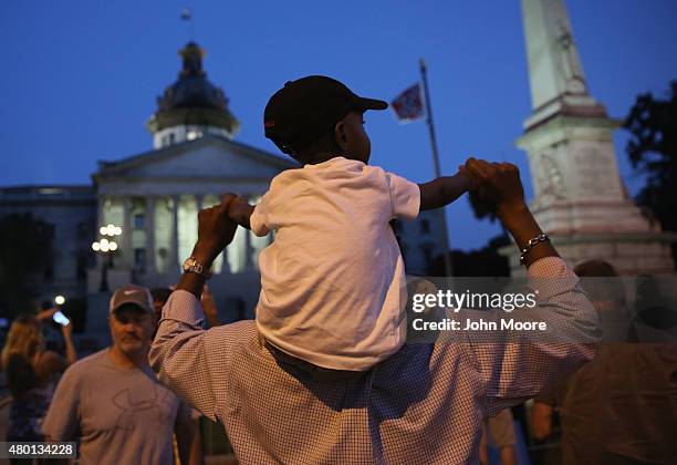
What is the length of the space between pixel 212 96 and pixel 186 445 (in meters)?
79.0

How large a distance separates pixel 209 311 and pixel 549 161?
13.5 m

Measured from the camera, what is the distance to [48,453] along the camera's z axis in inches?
128

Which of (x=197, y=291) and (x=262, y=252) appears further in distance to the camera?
(x=197, y=291)

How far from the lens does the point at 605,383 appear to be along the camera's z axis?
117 inches

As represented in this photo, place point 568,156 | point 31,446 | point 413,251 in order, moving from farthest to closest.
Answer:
point 413,251 > point 568,156 > point 31,446

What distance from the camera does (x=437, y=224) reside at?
226ft

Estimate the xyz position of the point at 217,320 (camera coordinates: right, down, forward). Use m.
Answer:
(-0.79, 0.58, 3.68)

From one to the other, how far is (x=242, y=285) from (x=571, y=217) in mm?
34939

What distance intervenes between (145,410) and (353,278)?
2515 mm

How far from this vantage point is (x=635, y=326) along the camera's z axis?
2.30m

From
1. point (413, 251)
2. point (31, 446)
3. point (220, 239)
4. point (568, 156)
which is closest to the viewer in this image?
point (220, 239)

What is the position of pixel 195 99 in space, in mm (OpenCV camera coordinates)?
(-19512, -18156, 76438)

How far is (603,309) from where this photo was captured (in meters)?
2.16

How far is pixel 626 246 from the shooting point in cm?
1440

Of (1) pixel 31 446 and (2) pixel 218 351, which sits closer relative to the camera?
(2) pixel 218 351

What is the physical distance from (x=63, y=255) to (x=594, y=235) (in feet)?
177

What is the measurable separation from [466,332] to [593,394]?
1976 millimetres

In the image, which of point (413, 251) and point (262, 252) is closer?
point (262, 252)

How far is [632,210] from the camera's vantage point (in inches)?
579

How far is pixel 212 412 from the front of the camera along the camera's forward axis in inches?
64.9

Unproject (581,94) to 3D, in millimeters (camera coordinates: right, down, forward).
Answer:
(6537, -3708, 15109)

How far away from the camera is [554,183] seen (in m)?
14.9
